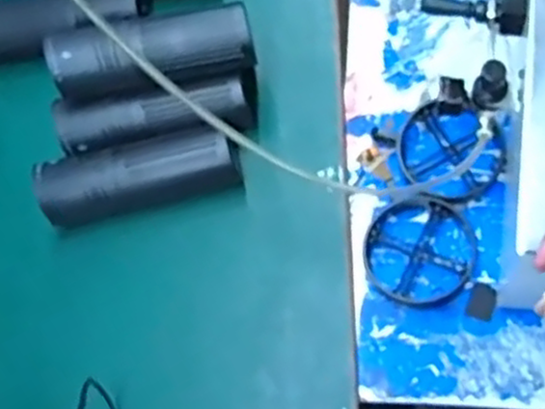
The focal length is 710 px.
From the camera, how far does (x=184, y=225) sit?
69.4 cm

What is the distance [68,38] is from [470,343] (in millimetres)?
424

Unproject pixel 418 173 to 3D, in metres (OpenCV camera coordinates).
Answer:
(0.138, -0.030, 0.669)

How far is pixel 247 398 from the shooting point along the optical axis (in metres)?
0.61

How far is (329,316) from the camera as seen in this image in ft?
2.02

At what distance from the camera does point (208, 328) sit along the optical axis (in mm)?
644

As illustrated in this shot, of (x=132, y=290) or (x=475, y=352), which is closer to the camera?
(x=475, y=352)

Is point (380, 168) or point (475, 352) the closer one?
point (475, 352)

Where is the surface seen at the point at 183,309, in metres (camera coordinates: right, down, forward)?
(-0.075, 0.093, 0.656)

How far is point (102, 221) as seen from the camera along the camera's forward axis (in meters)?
0.70

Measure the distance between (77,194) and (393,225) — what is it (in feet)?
0.89

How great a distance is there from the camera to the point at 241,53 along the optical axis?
62.8 centimetres

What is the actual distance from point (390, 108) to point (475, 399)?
0.29 metres

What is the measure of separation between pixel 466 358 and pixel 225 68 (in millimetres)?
322

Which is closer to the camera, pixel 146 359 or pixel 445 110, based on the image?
pixel 445 110

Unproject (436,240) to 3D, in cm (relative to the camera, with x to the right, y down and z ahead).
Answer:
(14.9, 3.3, 64.0)

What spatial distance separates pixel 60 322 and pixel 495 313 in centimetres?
37.4

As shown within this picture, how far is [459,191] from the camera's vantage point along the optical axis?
656mm

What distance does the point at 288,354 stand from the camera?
2.013 ft

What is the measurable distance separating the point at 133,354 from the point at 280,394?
0.430 feet

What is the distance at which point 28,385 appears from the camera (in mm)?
620
